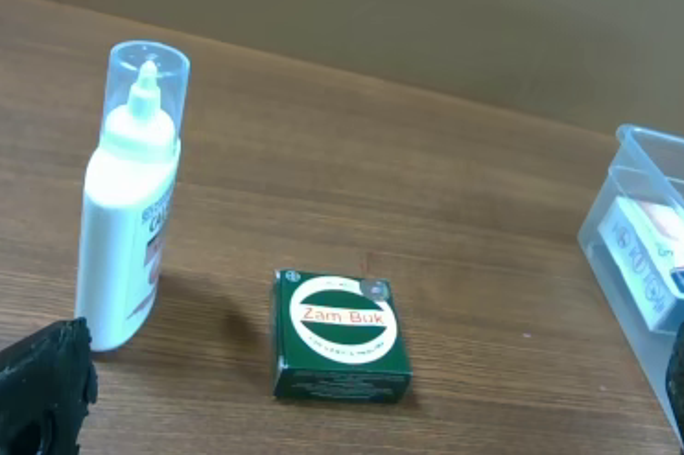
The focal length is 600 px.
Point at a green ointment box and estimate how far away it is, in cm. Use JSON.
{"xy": [336, 321], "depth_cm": 29.4}
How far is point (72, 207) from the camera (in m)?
0.347
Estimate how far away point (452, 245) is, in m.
0.424
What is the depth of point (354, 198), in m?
0.439
